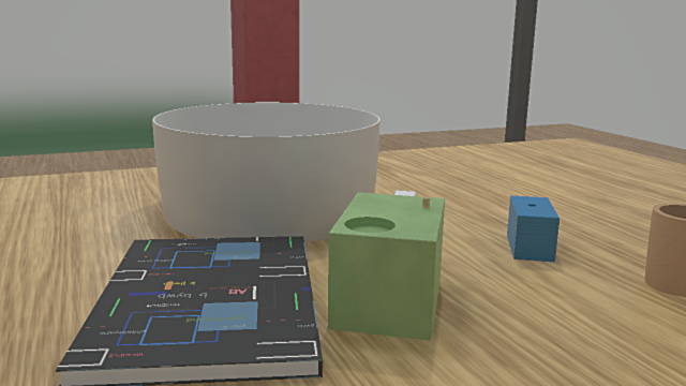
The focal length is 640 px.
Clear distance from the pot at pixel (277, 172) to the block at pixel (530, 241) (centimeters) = 14.3
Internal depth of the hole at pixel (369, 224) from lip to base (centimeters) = 0.7
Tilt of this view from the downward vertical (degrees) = 75
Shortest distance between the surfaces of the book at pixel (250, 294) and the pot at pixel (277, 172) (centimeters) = 1.1
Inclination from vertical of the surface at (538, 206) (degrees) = 89
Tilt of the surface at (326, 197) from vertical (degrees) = 4
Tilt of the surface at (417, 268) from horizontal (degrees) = 90
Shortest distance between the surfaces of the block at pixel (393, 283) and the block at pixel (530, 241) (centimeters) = 9.2
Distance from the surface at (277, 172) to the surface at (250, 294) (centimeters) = 15.1
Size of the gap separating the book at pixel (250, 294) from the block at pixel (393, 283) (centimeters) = 0.9
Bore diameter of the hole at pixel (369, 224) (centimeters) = 3.6
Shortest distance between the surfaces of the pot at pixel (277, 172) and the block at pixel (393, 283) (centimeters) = 8.3
